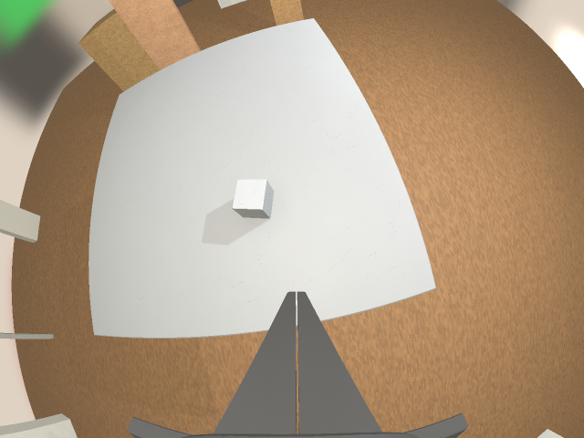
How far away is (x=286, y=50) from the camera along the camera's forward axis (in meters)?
0.485

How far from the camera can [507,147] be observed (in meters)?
1.086

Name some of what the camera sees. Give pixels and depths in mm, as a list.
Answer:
- block (253,199): 329 mm

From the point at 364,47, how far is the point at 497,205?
1.520 meters

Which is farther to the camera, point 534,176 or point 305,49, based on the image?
point 534,176

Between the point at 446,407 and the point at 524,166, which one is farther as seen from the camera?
the point at 524,166

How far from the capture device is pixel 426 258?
30.9cm

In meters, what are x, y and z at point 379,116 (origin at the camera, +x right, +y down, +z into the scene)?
(0.533, -0.628, 1.287)

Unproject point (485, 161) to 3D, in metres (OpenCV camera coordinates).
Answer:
(1.207, -0.361, 1.094)

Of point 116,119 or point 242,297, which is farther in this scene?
point 116,119

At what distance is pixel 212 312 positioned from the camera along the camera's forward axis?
13.34 inches

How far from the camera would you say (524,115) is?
3.668 feet

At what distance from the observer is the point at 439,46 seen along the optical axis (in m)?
1.416

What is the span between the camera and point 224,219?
1.243 feet

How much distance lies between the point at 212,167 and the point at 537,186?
1.913 metres

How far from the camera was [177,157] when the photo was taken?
0.438 meters

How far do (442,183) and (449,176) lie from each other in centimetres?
7.6

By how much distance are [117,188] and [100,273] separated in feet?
0.662
